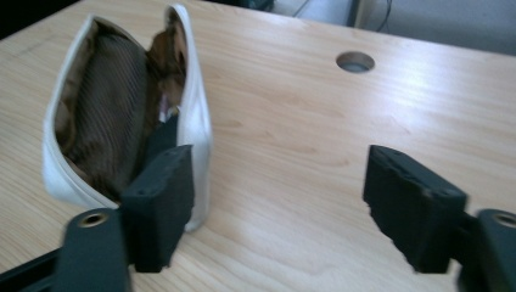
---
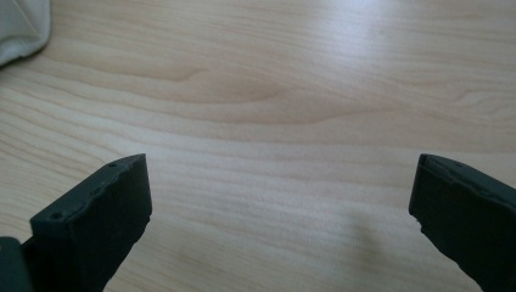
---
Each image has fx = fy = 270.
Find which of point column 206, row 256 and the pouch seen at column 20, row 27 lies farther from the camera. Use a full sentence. Of point column 206, row 256 and the pouch seen at column 20, row 27, the more distant from the viewpoint is the pouch seen at column 20, row 27.
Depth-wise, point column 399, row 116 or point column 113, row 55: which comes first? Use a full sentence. From the camera's viewpoint, the closer of point column 399, row 116 and point column 113, row 55 is point column 399, row 116.
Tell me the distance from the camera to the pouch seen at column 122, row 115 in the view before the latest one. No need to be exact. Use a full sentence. From the lens, the pouch seen at column 122, row 115 in the view before the latest one is about 21 centimeters away.
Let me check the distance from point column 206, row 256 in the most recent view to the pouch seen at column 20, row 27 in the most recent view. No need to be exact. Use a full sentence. A straight line from point column 206, row 256 in the most recent view to the pouch seen at column 20, row 27 in the most recent view would be 17 centimeters long.
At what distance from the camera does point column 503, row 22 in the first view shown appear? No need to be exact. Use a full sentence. From the lens, point column 503, row 22 in the first view shown is about 151 centimeters away.
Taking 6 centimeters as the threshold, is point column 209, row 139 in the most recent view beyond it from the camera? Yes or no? Yes.
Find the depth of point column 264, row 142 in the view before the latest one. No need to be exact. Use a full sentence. Point column 264, row 142 in the view before the latest one sits 27 centimeters from the camera.
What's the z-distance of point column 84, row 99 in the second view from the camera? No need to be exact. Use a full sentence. The camera sees point column 84, row 99 in the second view at a depth of 15 centimeters.
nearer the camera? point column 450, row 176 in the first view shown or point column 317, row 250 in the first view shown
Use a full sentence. Comparing point column 450, row 176 in the first view shown and point column 317, row 250 in the first view shown, the smaller distance from the camera belongs to point column 317, row 250 in the first view shown.
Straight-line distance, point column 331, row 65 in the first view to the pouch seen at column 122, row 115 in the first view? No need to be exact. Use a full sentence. Measured point to point, point column 331, row 65 in the first view and the pouch seen at column 122, row 115 in the first view are 26 centimeters apart.
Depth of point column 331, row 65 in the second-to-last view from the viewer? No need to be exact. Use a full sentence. The depth of point column 331, row 65 in the second-to-last view is 35 centimeters.
